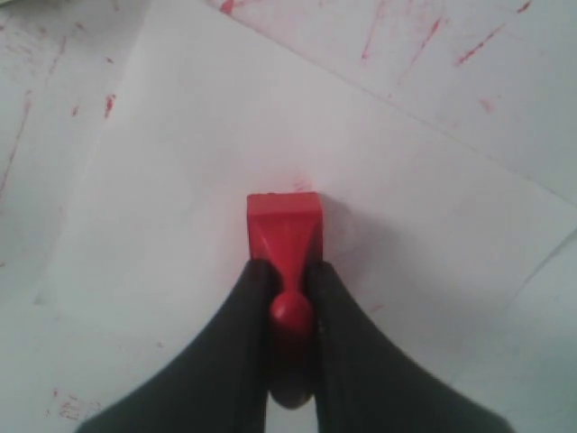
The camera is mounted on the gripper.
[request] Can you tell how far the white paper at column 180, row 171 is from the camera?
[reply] 120 mm
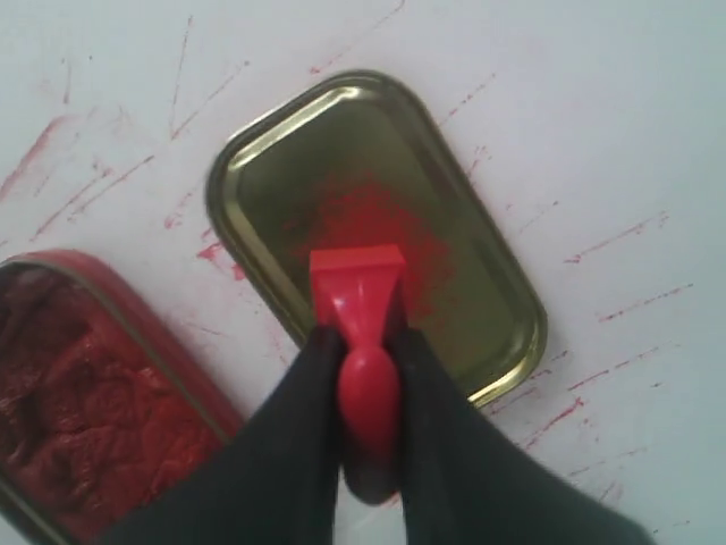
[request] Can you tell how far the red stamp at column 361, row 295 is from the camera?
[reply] 106 mm
